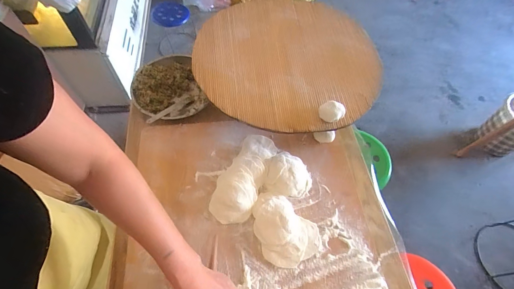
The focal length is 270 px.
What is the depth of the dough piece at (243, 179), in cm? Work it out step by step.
Edge pixels: (260, 135), (223, 224)
True size ≈ 21.9 cm
Size in pixels = sqrt((260 - 223)^2 + (224 - 135)^2) = 96 px
Depth = focal length * true size / size in pixels = 270 * 21.9 / 96 = 61.6 cm
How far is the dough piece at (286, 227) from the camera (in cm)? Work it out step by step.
Edge pixels: (283, 196), (283, 268)
True size ≈ 14.9 cm
Size in pixels = 268 - 196 = 72 px
Depth = focal length * true size / size in pixels = 270 * 14.9 / 72 = 55.9 cm
